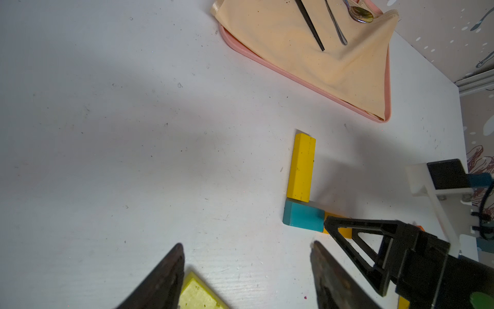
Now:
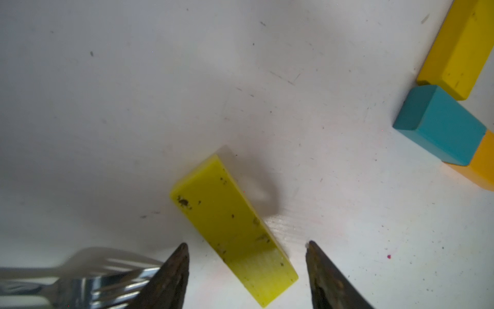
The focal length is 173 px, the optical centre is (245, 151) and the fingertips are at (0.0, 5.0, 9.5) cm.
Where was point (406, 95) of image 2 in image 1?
[284, 204]
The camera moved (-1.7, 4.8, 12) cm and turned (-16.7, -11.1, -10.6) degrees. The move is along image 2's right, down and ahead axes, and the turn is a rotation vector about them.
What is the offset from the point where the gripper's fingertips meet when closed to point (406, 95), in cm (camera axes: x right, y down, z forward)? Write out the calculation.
In image 1: (284, 204)
Lens distortion: small
With the camera's turn undone = (284, 204) rotated by (16.7, 11.1, 10.6) degrees = (312, 163)
Disparity in x = 312 - 406 = -94 px
Pixels from centre = 312 - 245 = 67 px
Depth = (focal length × move right - pixels from centre × move ahead) / disparity = (173 × (-1.7) - 67 × 12) / (-94) = (-294.1 - 804) / (-94) = -1098.1 / (-94) = 11.7 cm
Right of the camera ≈ 10.9 cm
Down from the camera ≈ -3.5 cm
Offset = (right, down, depth) - fingertips = (10.9, -3.5, 11.7) - (0.0, 5.0, 9.5) = (10.9, -8.5, 2.2) cm
Would the fingertips close on that exact spot? no
